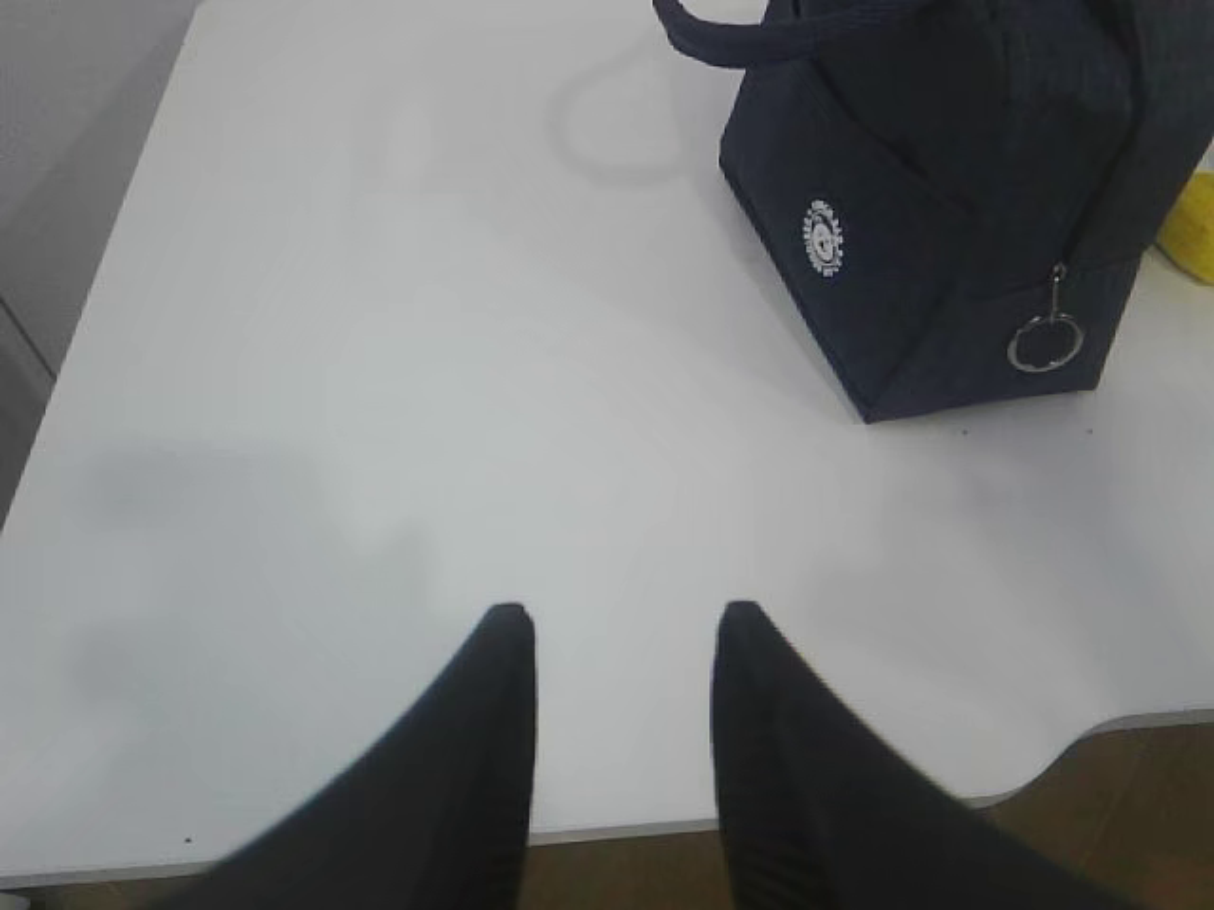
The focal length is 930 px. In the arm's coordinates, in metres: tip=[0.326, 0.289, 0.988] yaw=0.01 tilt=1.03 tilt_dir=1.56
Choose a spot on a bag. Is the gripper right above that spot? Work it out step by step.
Bag: pixel (949, 207)
Going straight down, the gripper lands: below the image
Error right in the image ≈ 0.101 m
Error up in the image ≈ 0.181 m
Image right, in the arm's axes = (cos(yaw), sin(yaw)) = (cos(0.01), sin(0.01)) = (1.000, 0.010)
Image up, in the arm's axes = (-sin(yaw), cos(yaw)) = (-0.010, 1.000)
Move = error right × image right + error up × image up = 0.101 × (1.000, 0.010) + 0.181 × (-0.010, 1.000) = (0.099, 0.182) m
Target = tip + move = (0.326, 0.289) + (0.099, 0.182) = (0.425, 0.471) m
Length of the move = √(0.099² + 0.182²) = 0.207 m
Lined up (within 0.02 m)? 0.207 ≥ 0.02, so no
